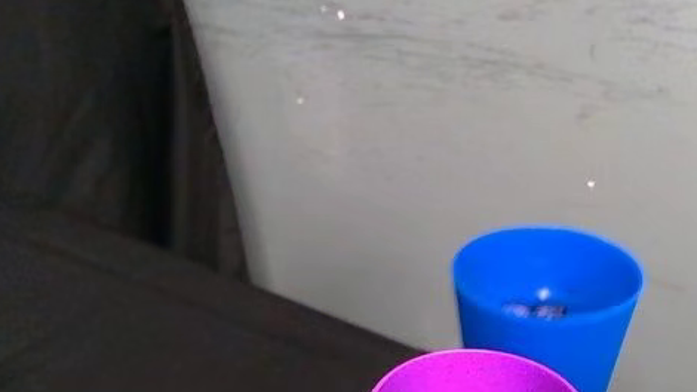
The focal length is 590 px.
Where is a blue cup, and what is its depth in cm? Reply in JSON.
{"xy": [546, 294], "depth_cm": 22.6}
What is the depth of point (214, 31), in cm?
81.1
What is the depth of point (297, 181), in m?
0.851
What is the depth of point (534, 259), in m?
0.223
